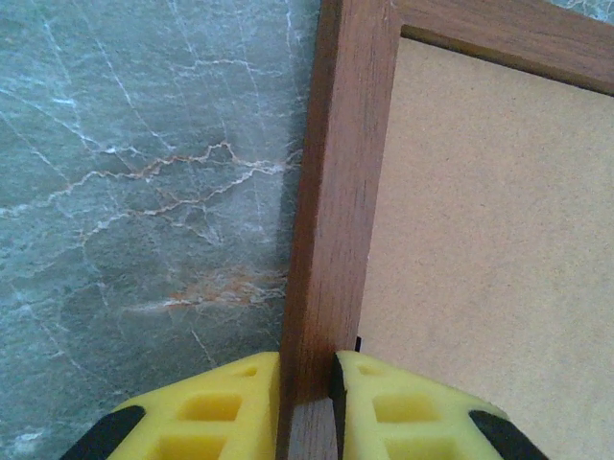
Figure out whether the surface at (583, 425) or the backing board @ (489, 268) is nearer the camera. the backing board @ (489, 268)
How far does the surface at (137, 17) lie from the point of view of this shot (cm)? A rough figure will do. 8 centimetres
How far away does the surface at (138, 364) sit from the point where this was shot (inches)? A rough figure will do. 4 inches
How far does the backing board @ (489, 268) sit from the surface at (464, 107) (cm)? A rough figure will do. 5 centimetres
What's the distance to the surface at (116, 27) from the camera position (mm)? 80 millimetres
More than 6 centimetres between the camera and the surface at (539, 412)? yes
